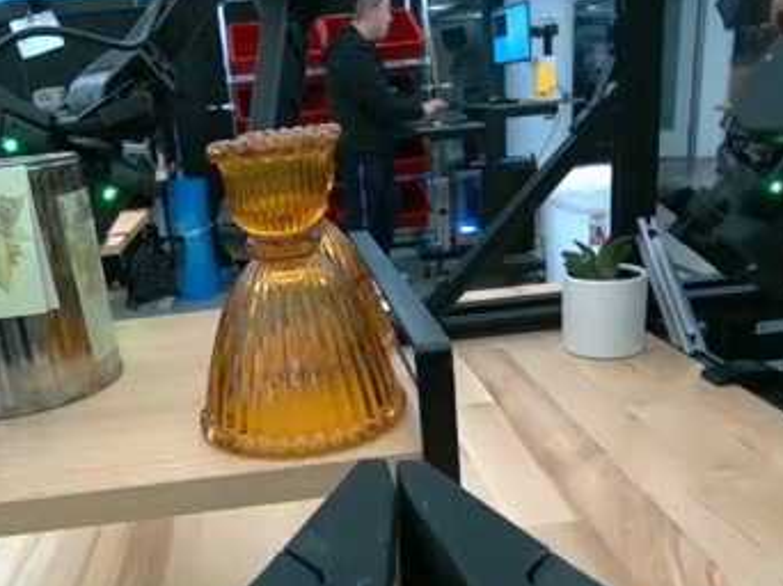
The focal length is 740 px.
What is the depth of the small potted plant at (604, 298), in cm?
70.1
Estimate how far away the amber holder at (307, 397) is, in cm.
21.5
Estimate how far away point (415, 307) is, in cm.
24.3
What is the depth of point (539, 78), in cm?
344.8
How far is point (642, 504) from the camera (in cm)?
44.8
